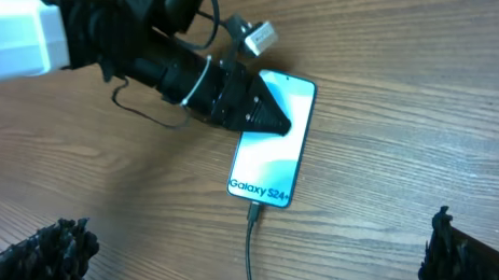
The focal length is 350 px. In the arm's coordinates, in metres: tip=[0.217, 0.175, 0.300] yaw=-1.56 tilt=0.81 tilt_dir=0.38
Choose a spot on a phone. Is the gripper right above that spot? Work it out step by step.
Phone: pixel (261, 182)
Going straight down, the gripper lands at: (366, 230)
Offset right in the image ~ -0.115 m
Offset up in the image ~ 0.053 m
Image right, in the arm's axes = (cos(yaw), sin(yaw)) = (cos(-1.56), sin(-1.56)) = (0.011, -1.000)
Image up, in the arm's axes = (-sin(yaw), cos(yaw)) = (1.000, 0.011)
Move = offset right * image right + offset up * image up = -0.115 * (0.011, -1.000) + 0.053 * (1.000, 0.011) = (0.052, 0.116) m
Goal = tip + move = (0.217, 0.175) + (0.052, 0.116) = (0.269, 0.291) m
Distance to move = sqrt(0.052**2 + 0.116**2) = 0.127 m
Lined up (within 0.02 m)? 0.127 >= 0.02, so no
